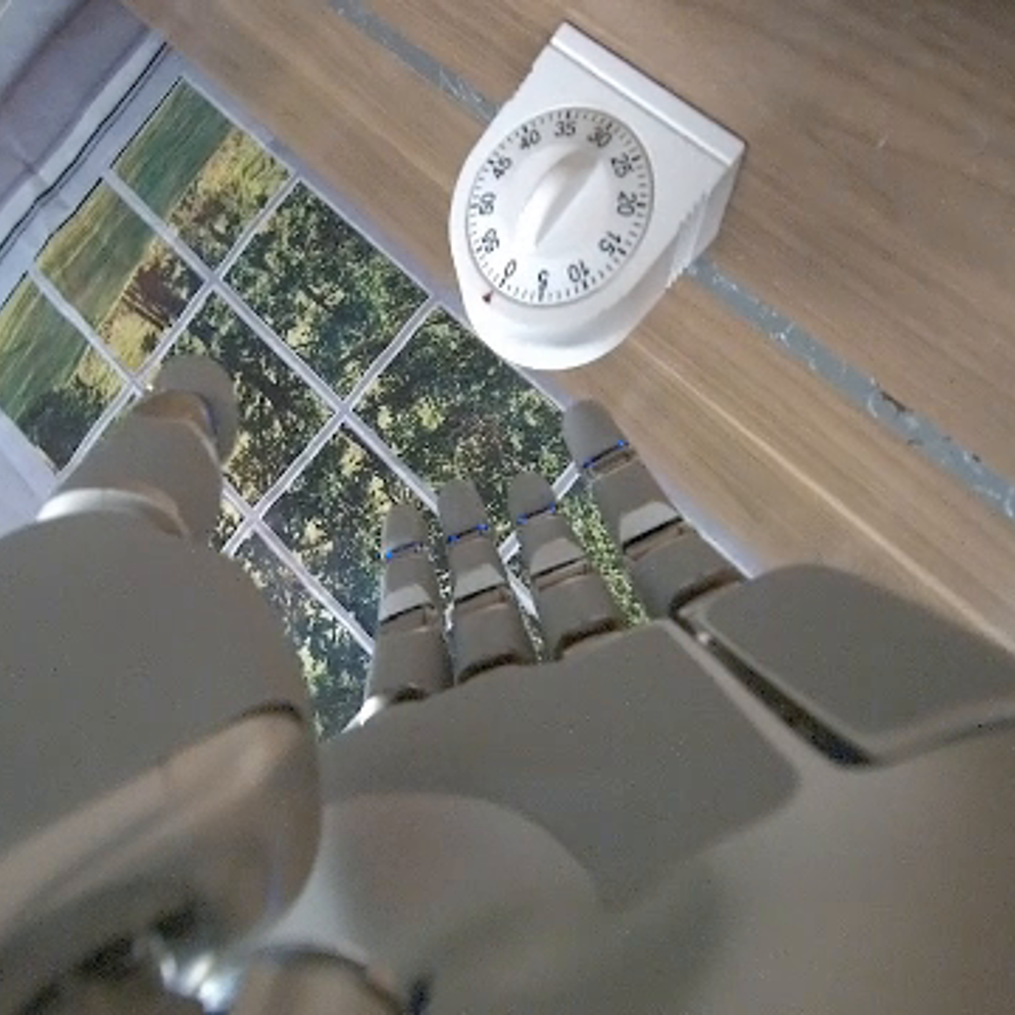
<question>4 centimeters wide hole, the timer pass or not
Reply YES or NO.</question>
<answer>NO</answer>
